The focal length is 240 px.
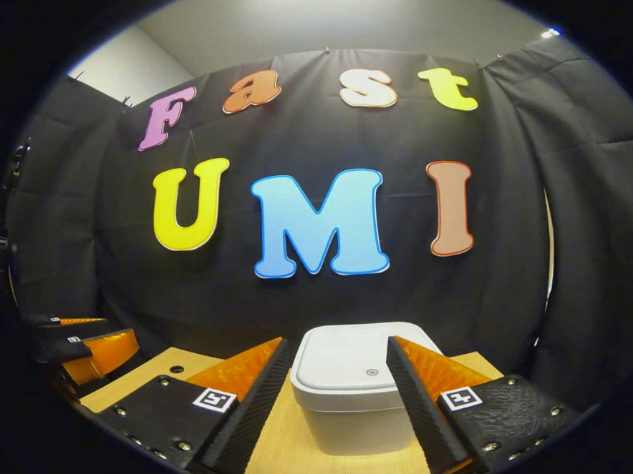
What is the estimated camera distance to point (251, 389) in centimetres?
7.8

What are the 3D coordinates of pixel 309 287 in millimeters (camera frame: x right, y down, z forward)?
(-19, 147, 573)

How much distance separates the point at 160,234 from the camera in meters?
0.604

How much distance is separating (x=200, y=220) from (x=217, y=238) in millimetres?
76

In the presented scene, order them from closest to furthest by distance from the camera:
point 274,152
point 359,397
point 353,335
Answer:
point 359,397 < point 353,335 < point 274,152

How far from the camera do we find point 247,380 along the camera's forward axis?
8.8 centimetres

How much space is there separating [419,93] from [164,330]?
4.218 feet

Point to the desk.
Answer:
(299,462)

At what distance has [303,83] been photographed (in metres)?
0.605

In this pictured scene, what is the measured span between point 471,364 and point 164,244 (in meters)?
1.050

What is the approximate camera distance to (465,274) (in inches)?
21.41

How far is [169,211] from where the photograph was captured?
23.70 inches

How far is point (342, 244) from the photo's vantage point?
0.545m

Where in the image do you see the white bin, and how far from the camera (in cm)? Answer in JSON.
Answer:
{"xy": [349, 391], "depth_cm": 19.7}

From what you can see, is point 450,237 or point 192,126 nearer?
point 450,237

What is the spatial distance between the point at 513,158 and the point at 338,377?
2.742ft

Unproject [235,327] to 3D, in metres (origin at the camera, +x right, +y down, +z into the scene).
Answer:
(-0.247, 0.304, 0.606)

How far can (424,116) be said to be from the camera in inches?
22.02

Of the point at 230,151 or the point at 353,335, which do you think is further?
the point at 230,151
